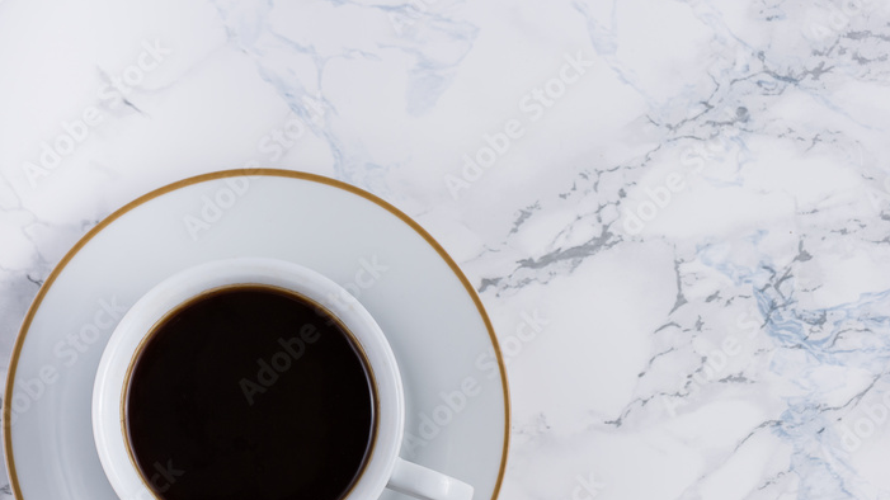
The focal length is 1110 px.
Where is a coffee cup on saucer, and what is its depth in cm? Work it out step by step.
Location: (253, 413)
Endpoints: (103, 357), (471, 494)
Apparent size = sqrt((471 - 103)^2 + (494 - 357)^2) = 393 px
Physical size ≈ 10.6 cm
Depth = focal length * physical size / apparent size = 1110 * 10.6 / 393 = 29.9 cm
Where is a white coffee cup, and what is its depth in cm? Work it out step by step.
Location: (382, 425)
Endpoints: (100, 362), (471, 491)
Apparent size = sqrt((471 - 100)^2 + (491 - 362)^2) = 393 px
Physical size ≈ 10.1 cm
Depth = focal length * physical size / apparent size = 1110 * 10.1 / 393 = 28.5 cm
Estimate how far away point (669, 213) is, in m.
0.346
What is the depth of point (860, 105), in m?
0.349
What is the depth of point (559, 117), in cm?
34.2
